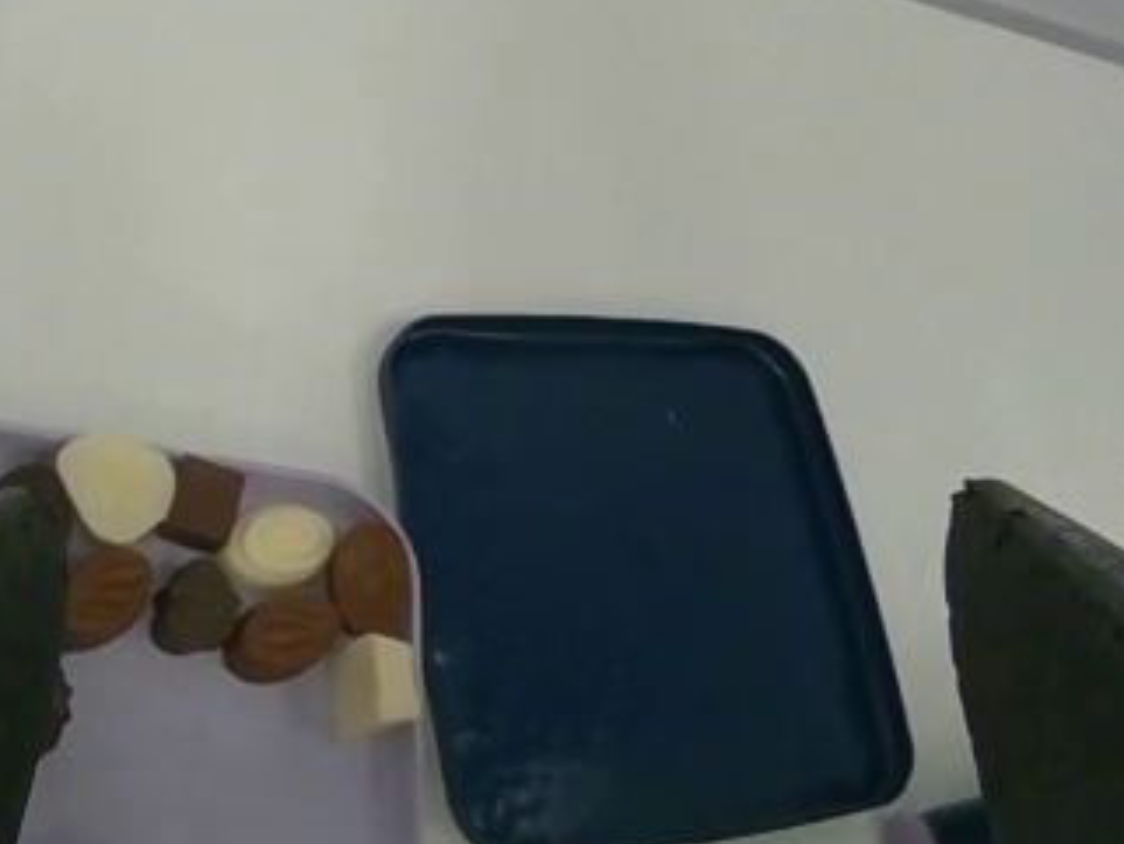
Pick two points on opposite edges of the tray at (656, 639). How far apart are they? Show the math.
True size ≈ 18.9 cm
Edges: (607, 319), (687, 842)
Size in pixels = √((687 - 607)² + (842 - 319)²) = 529 px
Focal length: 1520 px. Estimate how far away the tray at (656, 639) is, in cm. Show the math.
Distance = focal length · true size / size in pixels = 1520 · 18.9 / 529 = 54.3 cm
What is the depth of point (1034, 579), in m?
0.123
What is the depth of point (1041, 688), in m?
0.120
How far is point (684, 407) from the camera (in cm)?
57.6
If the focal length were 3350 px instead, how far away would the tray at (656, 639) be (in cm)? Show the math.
Distance = focal length · true size / size in pixels = 3350 · 18.9 / 529 = 119.7 cm
